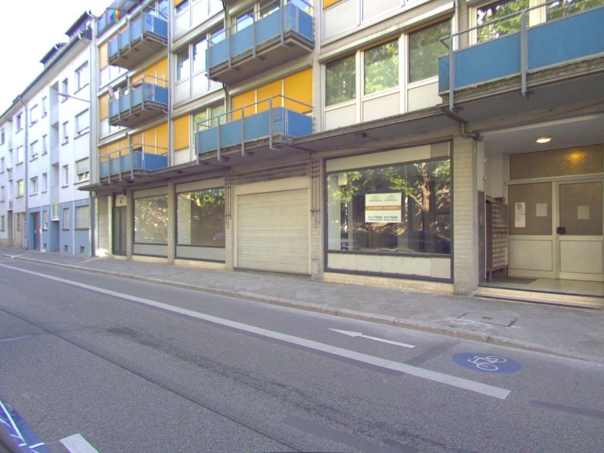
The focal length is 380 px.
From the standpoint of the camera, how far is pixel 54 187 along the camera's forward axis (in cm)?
2757

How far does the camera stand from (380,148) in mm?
9264

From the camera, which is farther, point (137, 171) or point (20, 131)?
point (20, 131)

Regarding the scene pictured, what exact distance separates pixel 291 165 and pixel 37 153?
2817 cm

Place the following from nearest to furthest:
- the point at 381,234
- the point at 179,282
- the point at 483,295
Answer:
the point at 483,295 → the point at 179,282 → the point at 381,234

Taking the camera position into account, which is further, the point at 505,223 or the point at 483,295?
the point at 505,223

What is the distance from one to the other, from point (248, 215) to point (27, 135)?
96.0 feet

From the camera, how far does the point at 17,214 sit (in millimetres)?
34124

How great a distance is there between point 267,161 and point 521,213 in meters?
7.21

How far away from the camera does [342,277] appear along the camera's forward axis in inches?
394

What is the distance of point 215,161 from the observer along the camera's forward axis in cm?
1180

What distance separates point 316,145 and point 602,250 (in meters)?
6.92

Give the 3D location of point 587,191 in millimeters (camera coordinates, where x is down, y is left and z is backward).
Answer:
(-770, -6449, -8456)

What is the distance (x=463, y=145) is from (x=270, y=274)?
6.67m

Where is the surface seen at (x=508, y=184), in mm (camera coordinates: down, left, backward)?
(-1040, -5239, -9510)

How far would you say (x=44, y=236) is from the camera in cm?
2833

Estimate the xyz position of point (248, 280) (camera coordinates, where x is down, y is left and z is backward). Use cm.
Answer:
(152, 155, -1092)

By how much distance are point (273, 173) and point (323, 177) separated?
1867 mm

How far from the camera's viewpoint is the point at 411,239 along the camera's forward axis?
1442cm

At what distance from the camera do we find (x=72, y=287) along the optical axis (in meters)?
11.0

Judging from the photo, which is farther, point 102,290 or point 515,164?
point 102,290

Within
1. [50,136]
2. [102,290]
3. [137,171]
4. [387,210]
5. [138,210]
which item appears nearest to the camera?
[387,210]

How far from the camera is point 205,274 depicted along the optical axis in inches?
505
